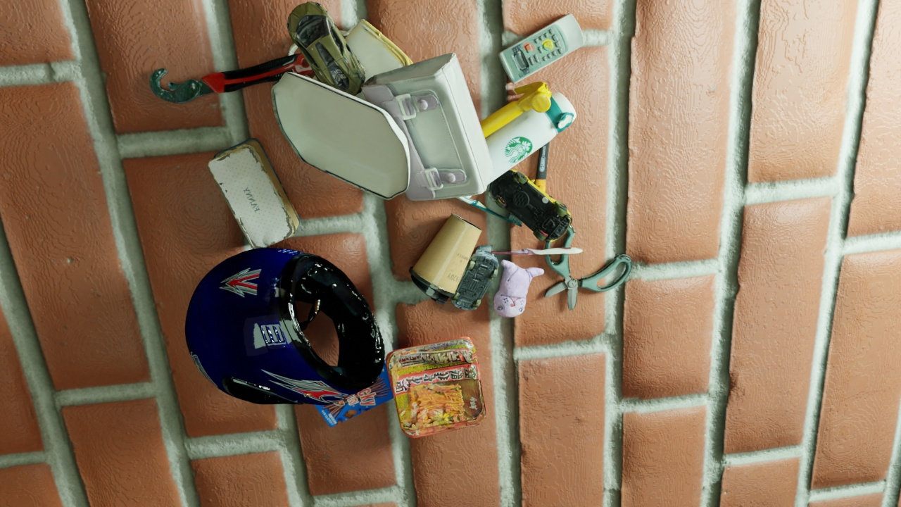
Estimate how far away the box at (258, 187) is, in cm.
106.4
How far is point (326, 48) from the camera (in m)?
0.95
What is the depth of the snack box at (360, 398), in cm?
120.9
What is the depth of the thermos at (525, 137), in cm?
106.3
